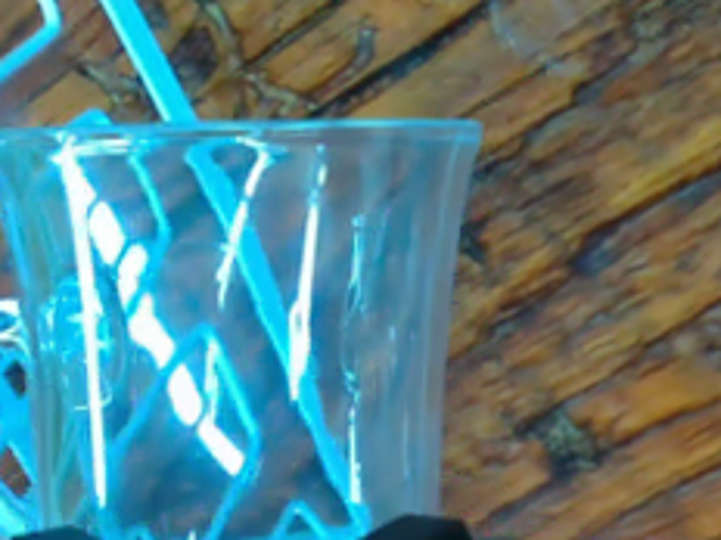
In the real scene, the point at column 489, row 166 and the point at column 542, row 181 are separated by 16 mm, point to point.
Looking through the camera, the point at column 716, row 296 is about 420 mm away.
From where the picture was taken, the point at column 548, row 305 is about 438 mm away.
The point at column 542, row 457 lies at roughly 470 mm from the camera.
The point at column 542, row 181 sits 416 mm from the camera.
